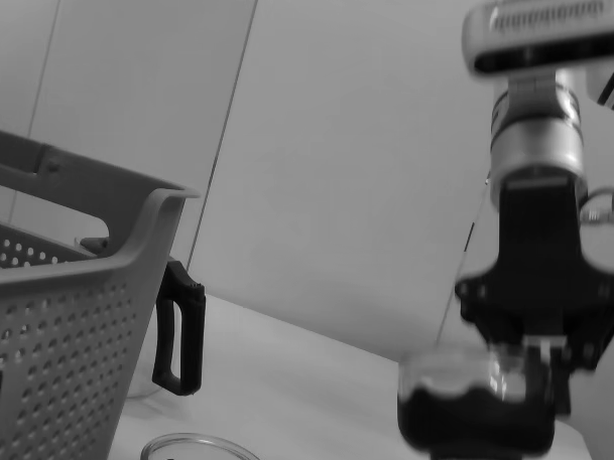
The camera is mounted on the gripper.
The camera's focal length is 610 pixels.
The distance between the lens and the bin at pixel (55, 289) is 26.0 cm.
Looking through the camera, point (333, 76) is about 88.8 cm away.
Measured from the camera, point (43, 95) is 56.9 cm away.
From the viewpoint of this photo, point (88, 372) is 30.8 cm away.
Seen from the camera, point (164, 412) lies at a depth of 50.6 cm.
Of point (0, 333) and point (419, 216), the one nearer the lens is point (0, 333).
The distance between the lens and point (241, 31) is 89.9 cm.
